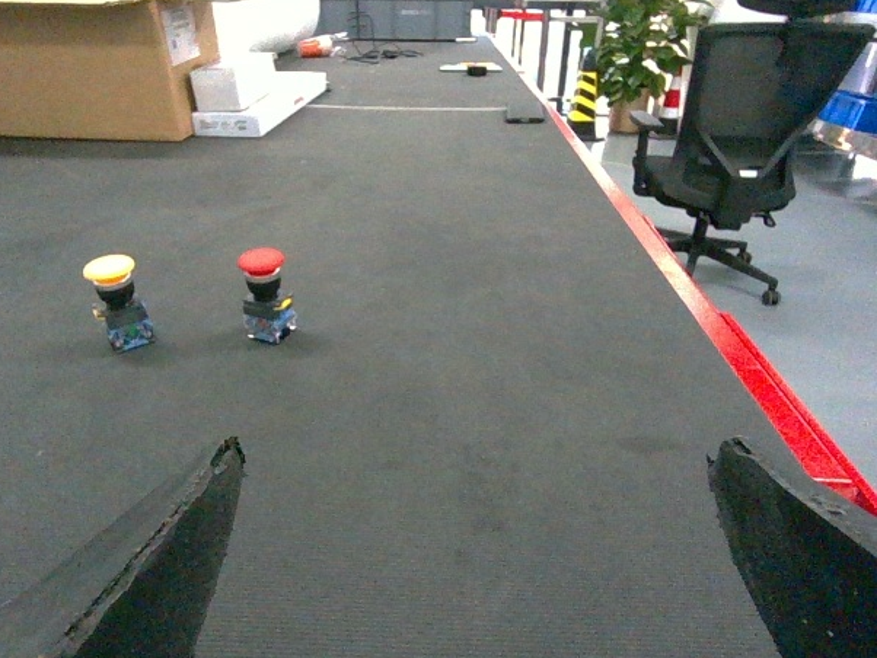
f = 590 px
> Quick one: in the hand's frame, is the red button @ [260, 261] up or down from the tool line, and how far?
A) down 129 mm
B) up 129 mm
A
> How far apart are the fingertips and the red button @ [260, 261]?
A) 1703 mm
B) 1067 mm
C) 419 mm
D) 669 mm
C
